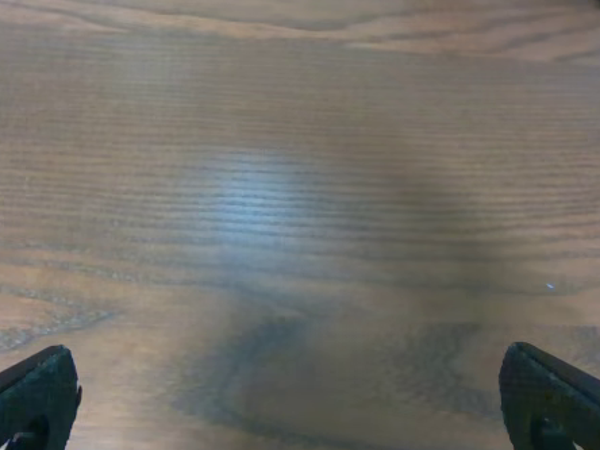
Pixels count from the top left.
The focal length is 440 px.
Tell me the distance from the viewpoint to the surface at [264, 214]. about 21.8 cm
Pick the nearer of the surface at [504, 338] and the surface at [414, 65]. the surface at [504, 338]
In the actual world, the surface at [79, 215] is how far from the surface at [264, 214]? about 8.9 cm
Pick the nearer of the surface at [416, 118] and the surface at [387, 283]. the surface at [387, 283]
So how far away from us is the surface at [135, 407] in this picture? about 17.0 cm
Range to the surface at [79, 215]? about 20.6 cm
How far is the surface at [135, 407] located from the surface at [504, 338]? about 16.1 cm
